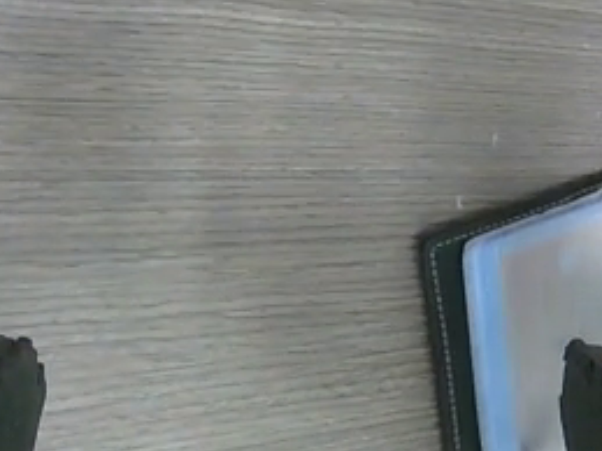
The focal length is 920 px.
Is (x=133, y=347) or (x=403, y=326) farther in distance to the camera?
(x=403, y=326)

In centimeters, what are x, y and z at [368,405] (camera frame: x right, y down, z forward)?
(2.1, 5.6, 28.1)

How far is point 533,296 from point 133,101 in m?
0.143

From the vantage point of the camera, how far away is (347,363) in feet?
0.899

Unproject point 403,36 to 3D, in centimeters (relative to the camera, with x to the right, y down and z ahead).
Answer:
(2.9, -5.4, 26.0)

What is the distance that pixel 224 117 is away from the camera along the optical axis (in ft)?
0.791

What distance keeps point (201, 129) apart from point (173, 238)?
0.030 m

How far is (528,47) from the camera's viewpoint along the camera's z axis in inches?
11.07

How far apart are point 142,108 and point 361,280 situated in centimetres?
8.3

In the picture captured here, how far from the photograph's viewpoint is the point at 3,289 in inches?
8.80

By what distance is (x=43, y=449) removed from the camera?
0.236 m

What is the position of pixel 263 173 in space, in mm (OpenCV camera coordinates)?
(-10, -14, 249)

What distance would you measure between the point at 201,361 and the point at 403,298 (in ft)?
0.218

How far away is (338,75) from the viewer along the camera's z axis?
25.4cm

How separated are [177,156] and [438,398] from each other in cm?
11.8

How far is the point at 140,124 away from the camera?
23.1 centimetres

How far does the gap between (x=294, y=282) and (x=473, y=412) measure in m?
0.079

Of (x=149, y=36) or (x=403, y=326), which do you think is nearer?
(x=149, y=36)

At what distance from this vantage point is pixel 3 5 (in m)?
0.211

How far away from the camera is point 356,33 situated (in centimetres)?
25.4
